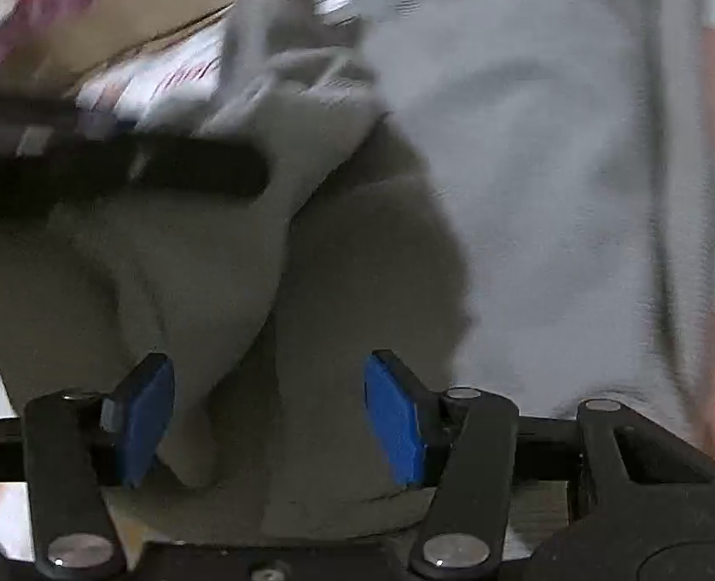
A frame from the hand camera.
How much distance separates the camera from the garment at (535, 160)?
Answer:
Close to 23.1 cm.
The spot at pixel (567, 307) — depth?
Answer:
20.4 cm from the camera.
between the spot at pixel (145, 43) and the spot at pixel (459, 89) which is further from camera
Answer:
The spot at pixel (145, 43) is farther.
